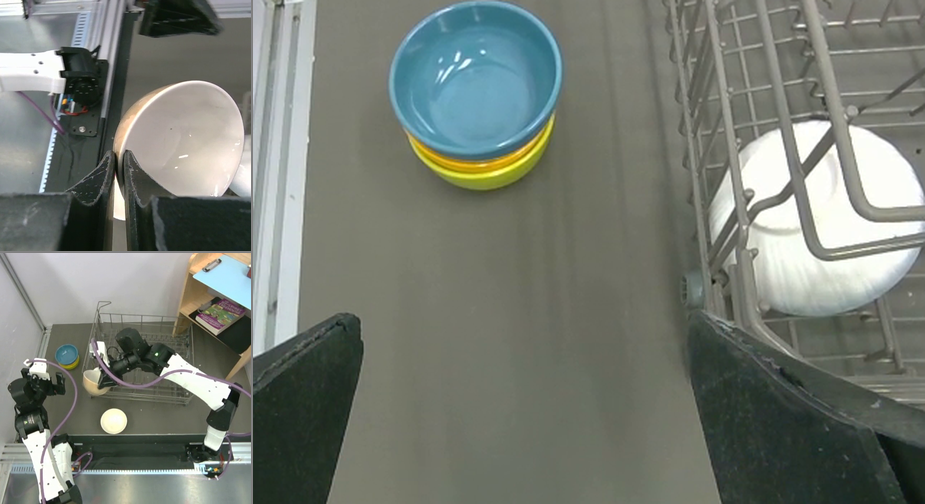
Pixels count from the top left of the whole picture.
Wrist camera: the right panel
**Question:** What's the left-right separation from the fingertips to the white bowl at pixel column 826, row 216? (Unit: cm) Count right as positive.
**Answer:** 15.8

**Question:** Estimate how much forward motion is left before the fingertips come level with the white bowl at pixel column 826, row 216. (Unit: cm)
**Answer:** 12.0

